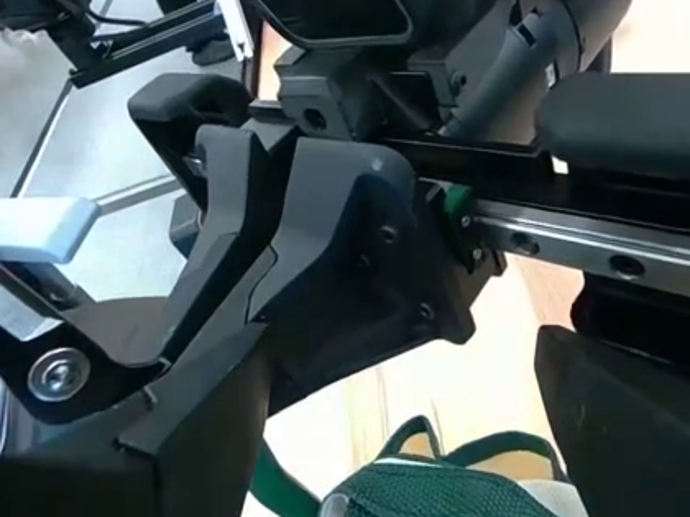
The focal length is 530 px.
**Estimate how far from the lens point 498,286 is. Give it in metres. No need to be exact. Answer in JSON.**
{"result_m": 0.33}

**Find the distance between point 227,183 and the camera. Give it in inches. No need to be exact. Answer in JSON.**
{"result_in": 5}

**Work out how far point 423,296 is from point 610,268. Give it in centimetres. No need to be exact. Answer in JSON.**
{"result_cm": 4}

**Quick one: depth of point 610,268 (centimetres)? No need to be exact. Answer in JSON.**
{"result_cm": 10}

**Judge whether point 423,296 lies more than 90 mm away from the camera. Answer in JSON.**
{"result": true}

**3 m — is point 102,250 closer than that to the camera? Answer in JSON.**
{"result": true}

